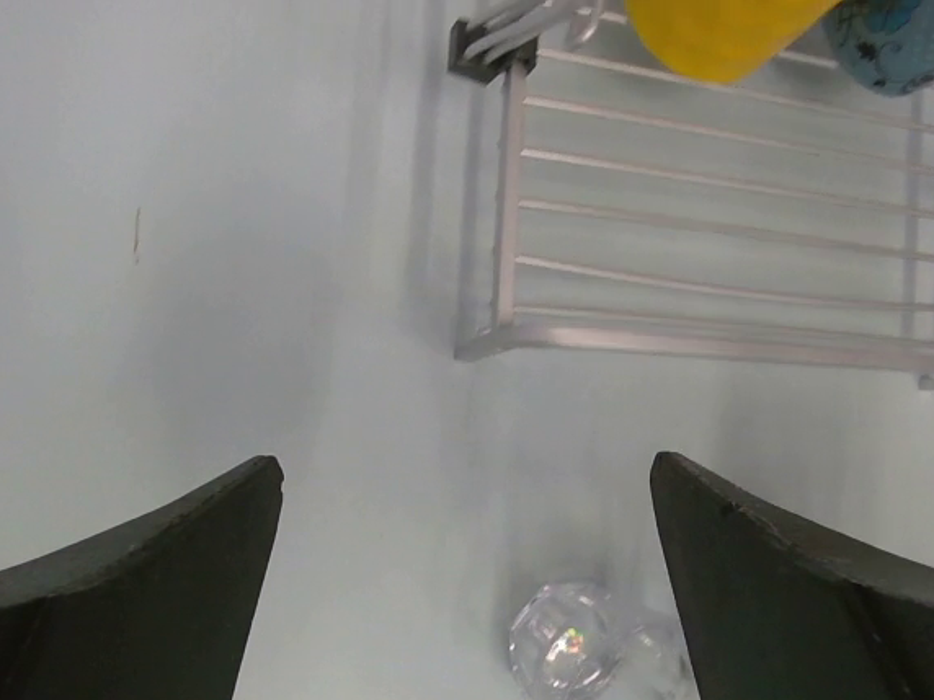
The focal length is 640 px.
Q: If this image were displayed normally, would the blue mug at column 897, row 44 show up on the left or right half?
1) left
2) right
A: 2) right
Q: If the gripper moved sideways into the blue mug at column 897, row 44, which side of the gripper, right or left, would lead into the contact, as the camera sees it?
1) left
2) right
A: 2) right
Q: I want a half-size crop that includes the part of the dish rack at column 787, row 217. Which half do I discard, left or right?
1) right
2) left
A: 2) left
